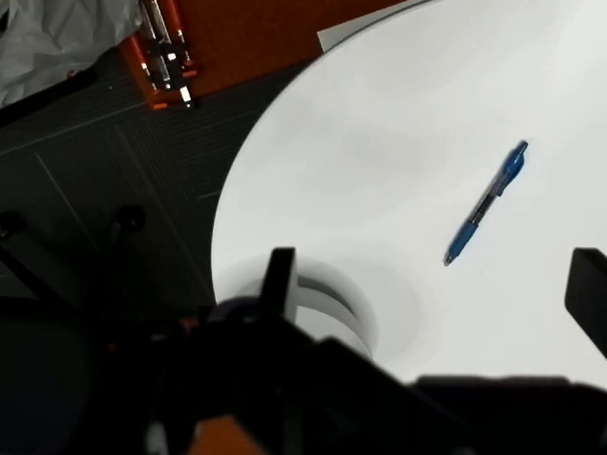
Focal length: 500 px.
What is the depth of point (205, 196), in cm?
135.8
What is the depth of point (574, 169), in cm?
43.6
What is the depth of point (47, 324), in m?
1.027
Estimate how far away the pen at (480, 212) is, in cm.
45.9
